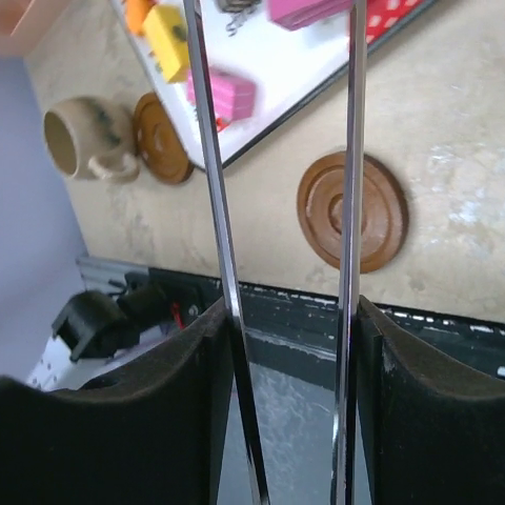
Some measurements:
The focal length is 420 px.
Q: Taking max over x of the image's centre point and the tan mug, which would be picked, the object or the centre?
1. the centre 2. the object
A: 1. the centre
Q: Is a leftward sweep from the image centre the one that risks meeting the tan mug?
1. yes 2. no
A: 1. yes
Q: Which side of the brown saucer at (159, 146) do I nudge, left or right, so it ends up farther from the middle of the image?
1. right 2. left
A: 1. right
